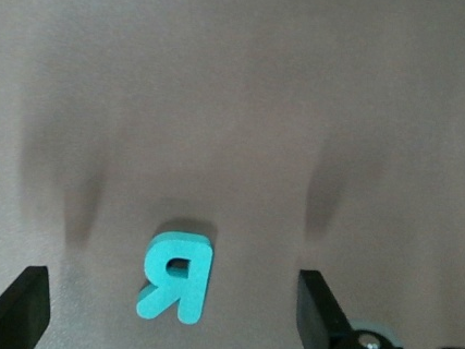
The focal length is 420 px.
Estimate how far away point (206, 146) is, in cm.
16.0
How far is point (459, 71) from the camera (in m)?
0.161
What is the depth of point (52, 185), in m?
0.159
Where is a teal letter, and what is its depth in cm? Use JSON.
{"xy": [183, 285], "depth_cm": 16.0}
